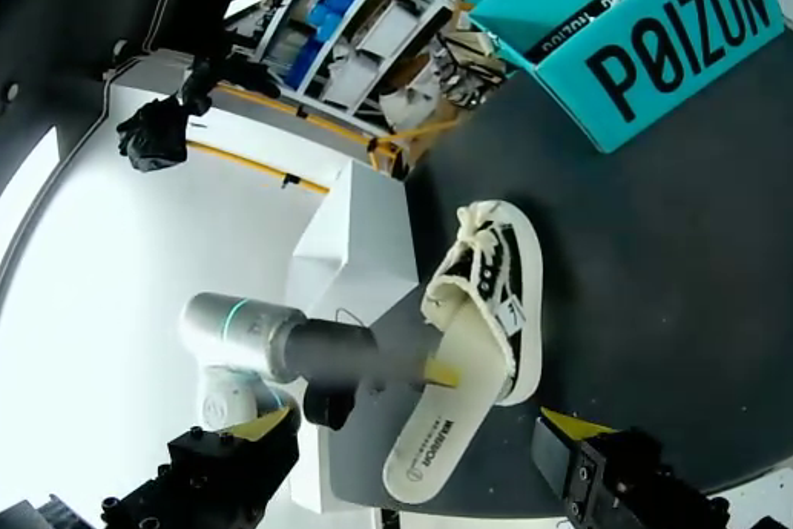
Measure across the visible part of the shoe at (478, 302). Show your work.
Physical span ≈ 13.7 cm
Edge pixels: (422, 302), (540, 304)
Span in the image = √((540 − 422)² + (304 − 302)²) = 118 px
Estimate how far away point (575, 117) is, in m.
0.273
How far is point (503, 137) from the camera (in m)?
0.476
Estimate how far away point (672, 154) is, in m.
0.241
